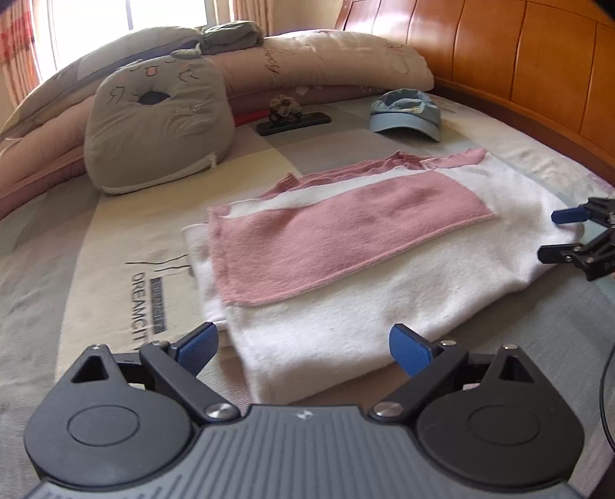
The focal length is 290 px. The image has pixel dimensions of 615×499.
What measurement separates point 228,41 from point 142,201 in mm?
490

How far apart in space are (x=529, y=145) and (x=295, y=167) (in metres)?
0.606

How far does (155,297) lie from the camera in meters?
0.257

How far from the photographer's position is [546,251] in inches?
8.02

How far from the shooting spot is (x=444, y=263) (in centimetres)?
24.5

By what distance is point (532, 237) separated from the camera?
0.859 ft

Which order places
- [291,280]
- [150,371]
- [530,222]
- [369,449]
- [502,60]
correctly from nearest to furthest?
[369,449]
[150,371]
[291,280]
[530,222]
[502,60]

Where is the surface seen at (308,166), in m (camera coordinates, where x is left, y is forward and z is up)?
(-0.005, 0.428, 0.145)

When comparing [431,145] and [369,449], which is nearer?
[369,449]

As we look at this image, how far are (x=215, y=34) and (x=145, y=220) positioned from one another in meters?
0.549

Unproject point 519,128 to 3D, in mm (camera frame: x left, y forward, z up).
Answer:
(-641, 611, 395)

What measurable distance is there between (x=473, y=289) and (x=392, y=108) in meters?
0.480

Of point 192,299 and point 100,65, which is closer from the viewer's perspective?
point 192,299

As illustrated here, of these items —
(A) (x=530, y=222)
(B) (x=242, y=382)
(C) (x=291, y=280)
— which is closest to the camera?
(B) (x=242, y=382)

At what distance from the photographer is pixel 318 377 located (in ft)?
0.581

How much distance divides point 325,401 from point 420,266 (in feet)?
0.472

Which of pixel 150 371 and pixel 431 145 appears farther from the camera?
pixel 431 145

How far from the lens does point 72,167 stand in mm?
529

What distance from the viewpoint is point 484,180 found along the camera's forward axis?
1.102 ft

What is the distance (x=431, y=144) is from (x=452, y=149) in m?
0.042

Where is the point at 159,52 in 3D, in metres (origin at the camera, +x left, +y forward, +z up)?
(0.362, 0.503, 0.517)

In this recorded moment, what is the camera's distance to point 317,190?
13.37 inches

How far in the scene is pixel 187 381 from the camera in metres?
0.071
